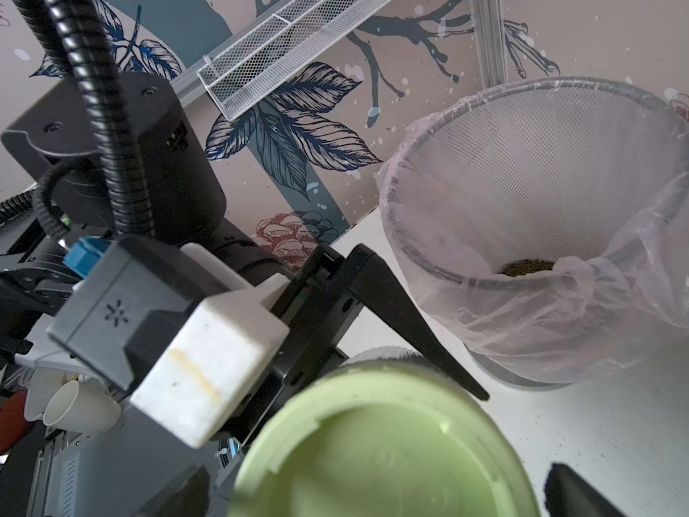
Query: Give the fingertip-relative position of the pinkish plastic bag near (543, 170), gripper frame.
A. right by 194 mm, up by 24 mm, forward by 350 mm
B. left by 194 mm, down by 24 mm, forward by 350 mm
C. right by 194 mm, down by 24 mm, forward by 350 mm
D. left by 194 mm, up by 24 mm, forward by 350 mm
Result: A.
